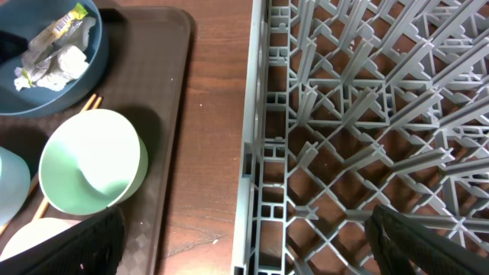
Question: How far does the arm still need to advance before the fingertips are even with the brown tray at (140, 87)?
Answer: 11.0 inches

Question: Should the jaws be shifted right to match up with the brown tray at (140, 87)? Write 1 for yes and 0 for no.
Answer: 0

